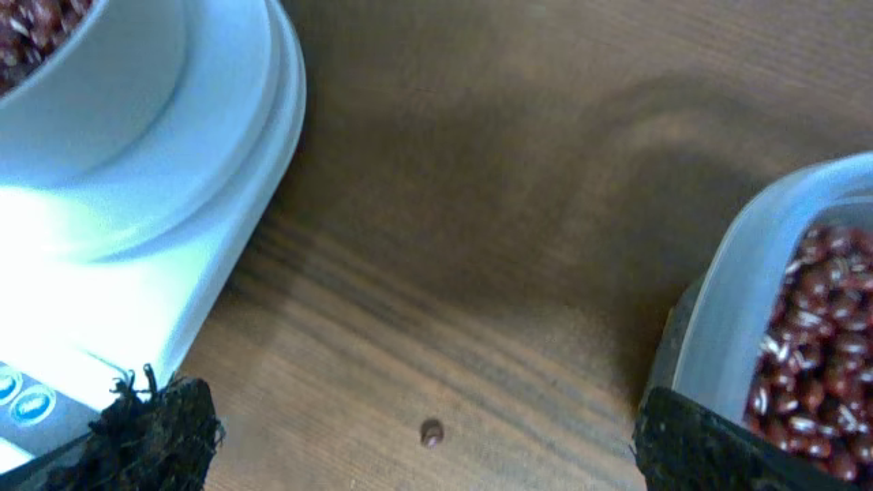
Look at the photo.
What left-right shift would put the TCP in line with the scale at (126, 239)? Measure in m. Left by 0.106 m.
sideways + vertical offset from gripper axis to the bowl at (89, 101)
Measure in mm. Left by 92 mm, up by 57 mm.
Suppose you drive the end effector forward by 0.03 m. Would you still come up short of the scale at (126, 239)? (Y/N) Y.
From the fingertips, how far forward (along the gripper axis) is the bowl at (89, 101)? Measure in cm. 5.0 cm.
